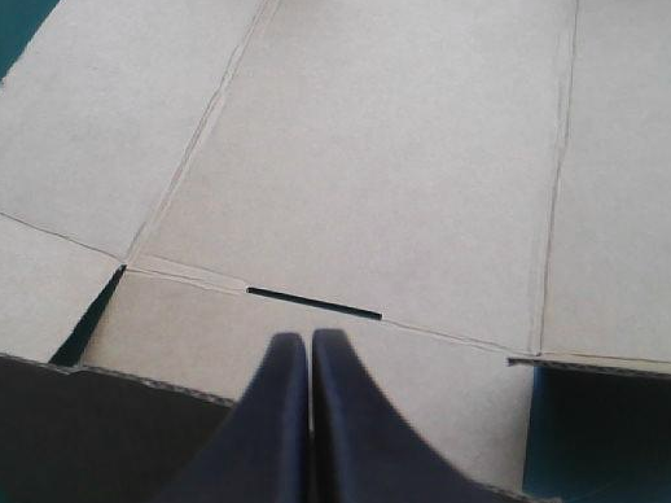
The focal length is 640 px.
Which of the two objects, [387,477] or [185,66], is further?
[185,66]

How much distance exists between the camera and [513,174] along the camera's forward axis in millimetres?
316

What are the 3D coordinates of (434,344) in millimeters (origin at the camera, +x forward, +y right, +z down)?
(274, 41, 39)

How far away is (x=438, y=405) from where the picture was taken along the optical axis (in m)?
0.260

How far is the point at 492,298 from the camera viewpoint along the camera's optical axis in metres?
0.284

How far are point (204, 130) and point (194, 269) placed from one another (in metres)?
0.084

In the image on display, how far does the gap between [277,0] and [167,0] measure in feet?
0.232

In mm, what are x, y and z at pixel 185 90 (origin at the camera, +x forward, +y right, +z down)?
(354, -85, -91)

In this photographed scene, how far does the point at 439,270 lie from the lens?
0.293 metres

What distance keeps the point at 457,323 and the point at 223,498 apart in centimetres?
21.9

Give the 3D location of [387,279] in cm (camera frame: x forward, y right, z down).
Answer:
(29.2, 2.4, 1.2)

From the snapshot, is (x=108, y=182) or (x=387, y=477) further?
(x=108, y=182)

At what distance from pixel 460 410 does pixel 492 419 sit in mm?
12

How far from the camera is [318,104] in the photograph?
34.5 centimetres

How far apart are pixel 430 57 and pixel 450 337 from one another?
16.6cm

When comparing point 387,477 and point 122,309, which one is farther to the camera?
point 122,309

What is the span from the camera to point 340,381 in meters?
0.096

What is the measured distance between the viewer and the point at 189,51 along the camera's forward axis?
0.368 meters

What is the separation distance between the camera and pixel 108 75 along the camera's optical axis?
1.213 feet

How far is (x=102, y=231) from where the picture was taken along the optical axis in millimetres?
313

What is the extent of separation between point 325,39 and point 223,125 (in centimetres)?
8.4
